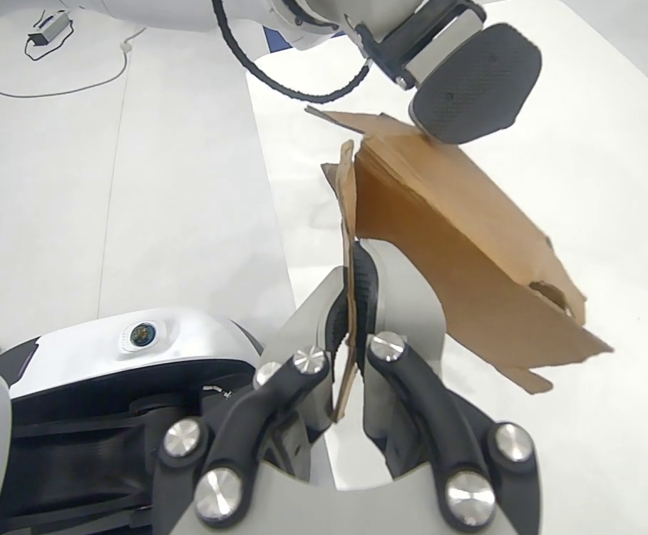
Question: Say which is nearer to the lens: the surface at x=95, y=117 or the surface at x=252, y=320.
Answer: surface at x=252, y=320

Question: distance camera the surface at x=411, y=393
Give it in cm. Number only.
Answer: 7.5

Question: Would you say the surface at x=165, y=407 is behind the surface at x=247, y=481, depth-wise, from the camera's view?
Answer: Yes

